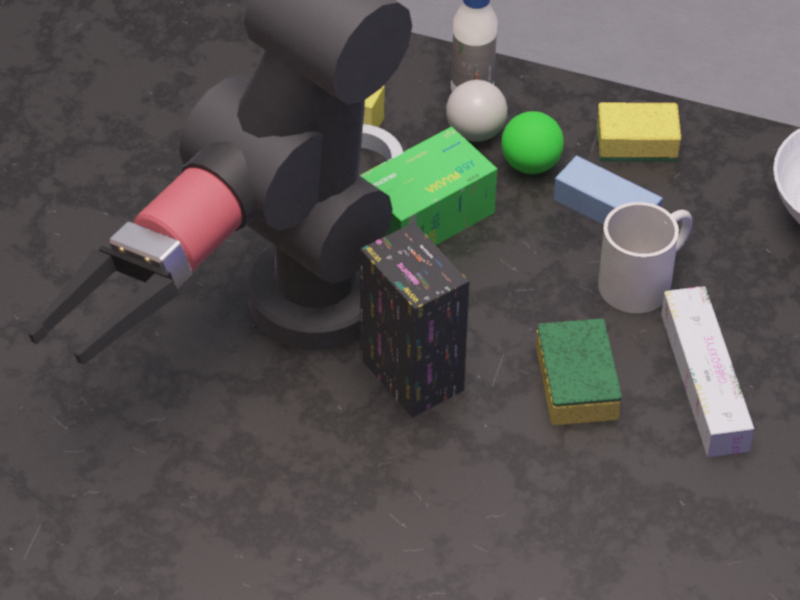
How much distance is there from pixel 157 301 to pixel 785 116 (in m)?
2.051

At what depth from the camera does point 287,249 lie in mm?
2511

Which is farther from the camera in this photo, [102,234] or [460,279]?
[102,234]

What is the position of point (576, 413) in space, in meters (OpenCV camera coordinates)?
(0.174, 0.112, 2.520)

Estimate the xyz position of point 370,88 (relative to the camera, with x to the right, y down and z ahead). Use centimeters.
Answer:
(-2.7, -19.7, 237.7)

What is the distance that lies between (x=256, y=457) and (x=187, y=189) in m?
0.290

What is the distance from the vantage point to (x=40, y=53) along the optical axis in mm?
2881

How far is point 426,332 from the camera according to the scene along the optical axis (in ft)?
8.040

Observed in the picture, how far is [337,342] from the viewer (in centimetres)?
258.6

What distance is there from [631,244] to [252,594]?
572mm

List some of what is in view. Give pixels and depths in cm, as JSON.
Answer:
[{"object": "block", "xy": [597, 190], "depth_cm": 270.0}]

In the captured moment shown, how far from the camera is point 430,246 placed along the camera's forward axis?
246.6 cm

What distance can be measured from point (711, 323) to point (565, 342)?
151 millimetres

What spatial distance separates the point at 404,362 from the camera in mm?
2491

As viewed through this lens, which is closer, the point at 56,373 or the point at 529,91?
the point at 56,373

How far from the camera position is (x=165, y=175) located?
108.50 inches

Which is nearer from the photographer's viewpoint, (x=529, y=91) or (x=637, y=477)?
(x=637, y=477)

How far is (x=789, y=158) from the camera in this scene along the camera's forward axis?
272.6cm
